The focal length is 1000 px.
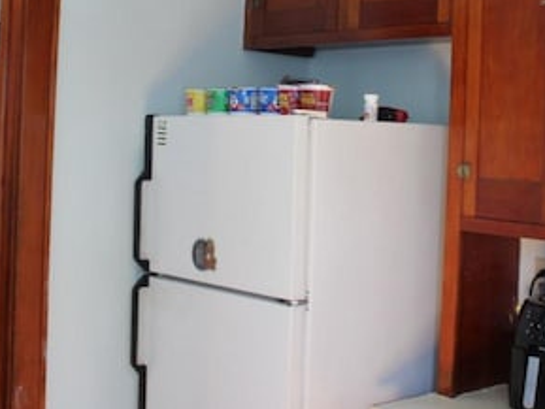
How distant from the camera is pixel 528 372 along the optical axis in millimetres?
2465

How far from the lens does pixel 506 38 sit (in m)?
2.52

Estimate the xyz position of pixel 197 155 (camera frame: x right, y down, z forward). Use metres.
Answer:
(-0.22, -0.14, 2.87)

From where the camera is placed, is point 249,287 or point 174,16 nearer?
point 249,287

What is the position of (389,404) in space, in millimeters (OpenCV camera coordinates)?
(307, 522, 2642)

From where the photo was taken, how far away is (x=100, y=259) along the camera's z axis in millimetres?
3072

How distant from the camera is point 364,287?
8.86 ft

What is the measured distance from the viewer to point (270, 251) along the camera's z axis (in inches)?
103

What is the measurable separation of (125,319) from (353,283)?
82 centimetres

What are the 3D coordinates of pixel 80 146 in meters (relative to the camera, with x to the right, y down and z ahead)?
(-0.58, -0.18, 3.01)

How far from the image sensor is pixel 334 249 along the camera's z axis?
2.63 meters

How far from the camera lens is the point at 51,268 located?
2983 millimetres

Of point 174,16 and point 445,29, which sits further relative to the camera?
point 174,16

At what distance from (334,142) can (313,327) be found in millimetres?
482

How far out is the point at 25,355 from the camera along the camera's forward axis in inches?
116

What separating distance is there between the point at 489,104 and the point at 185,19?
1120mm

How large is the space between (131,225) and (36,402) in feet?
1.92

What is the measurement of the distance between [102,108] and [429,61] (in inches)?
40.4

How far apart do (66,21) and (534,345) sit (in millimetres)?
1616

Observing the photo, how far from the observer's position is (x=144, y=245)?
3092 millimetres
